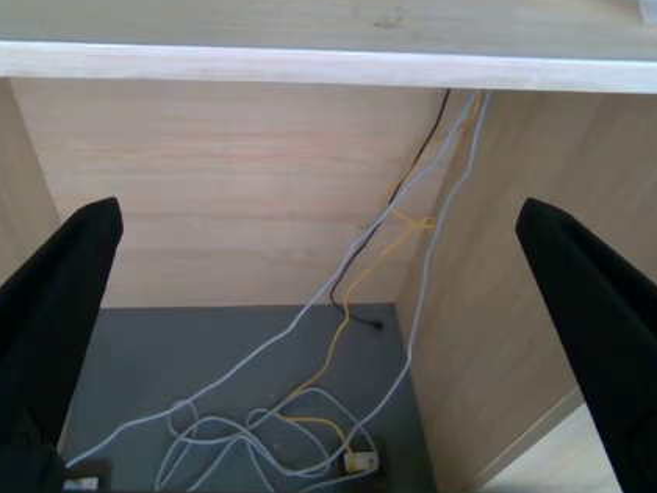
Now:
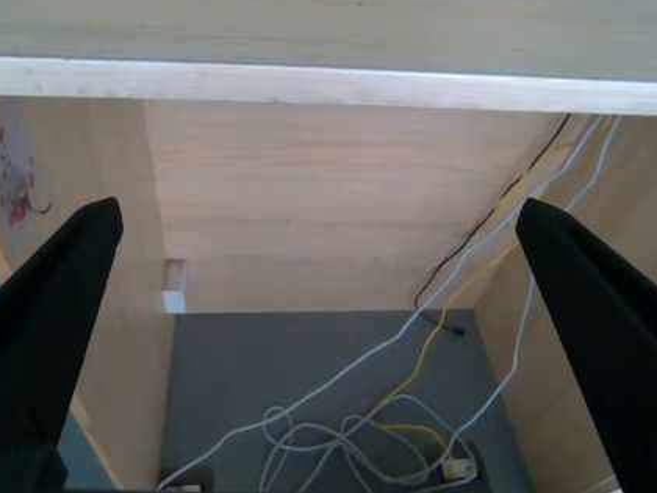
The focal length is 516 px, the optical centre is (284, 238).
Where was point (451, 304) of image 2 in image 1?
[371, 298]
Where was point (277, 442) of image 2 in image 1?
[180, 435]
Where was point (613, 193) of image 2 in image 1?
[487, 182]
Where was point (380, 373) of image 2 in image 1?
[292, 366]
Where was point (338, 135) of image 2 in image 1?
[216, 126]
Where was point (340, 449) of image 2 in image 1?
[242, 442]
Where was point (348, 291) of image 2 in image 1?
[262, 285]
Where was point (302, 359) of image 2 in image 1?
[214, 352]
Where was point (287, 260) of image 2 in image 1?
[193, 253]
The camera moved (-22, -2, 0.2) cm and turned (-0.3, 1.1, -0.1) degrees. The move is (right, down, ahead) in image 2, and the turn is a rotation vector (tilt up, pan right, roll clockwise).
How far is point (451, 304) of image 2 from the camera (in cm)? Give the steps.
Match in image 1: (371, 298)
Lens distortion: small
Corrected for the turn = (371, 298) rotated by (0.3, -1.1, 0.1) degrees = (361, 295)
Parallax in x = 361 - 451 = -90 px
Pixels from centre = 361 - 284 = 77 px
Depth = (focal length · move right - pixels from centre · move ahead) / parallax = (516 · (-22) - 77 · 0.2) / (-90) = (-11352 - 15.4) / (-90) = -11367.4 / (-90) = 126.3 cm
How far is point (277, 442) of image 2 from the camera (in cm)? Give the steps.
Match in image 1: (180, 435)
Lens distortion: small
Corrected for the turn = (180, 435) rotated by (0.3, -1.1, 0.1) degrees = (170, 433)
Parallax in x = 170 - 277 = -107 px
Pixels from centre = 170 - 284 = -114 px
Depth = (focal length · move right - pixels from centre · move ahead) / parallax = (516 · (-22) - (-114) · 0.2) / (-107) = (-11352 - (-22.8)) / (-107) = -11329.2 / (-107) = 105.9 cm
